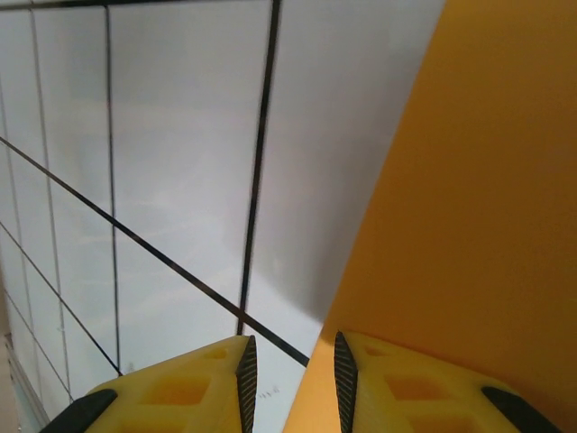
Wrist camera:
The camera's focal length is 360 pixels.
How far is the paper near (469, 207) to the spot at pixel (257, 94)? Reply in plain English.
The distance separating the paper near (469, 207) and the spot at pixel (257, 94) is roughly 2.6 inches.
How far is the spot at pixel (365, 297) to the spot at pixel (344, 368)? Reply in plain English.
The distance separating the spot at pixel (365, 297) and the spot at pixel (344, 368) is roughly 0.7 inches.
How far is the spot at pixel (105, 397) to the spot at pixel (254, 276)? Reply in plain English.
The distance separating the spot at pixel (105, 397) and the spot at pixel (254, 276) is roughly 2.4 inches.
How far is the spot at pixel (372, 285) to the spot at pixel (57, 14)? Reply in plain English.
The distance separating the spot at pixel (372, 285) and the spot at pixel (57, 14) is roughly 8.4 inches.
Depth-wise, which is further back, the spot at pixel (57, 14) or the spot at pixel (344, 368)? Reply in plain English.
In terms of distance to the camera, between the spot at pixel (57, 14) and the spot at pixel (344, 368) the larger belongs to the spot at pixel (57, 14).
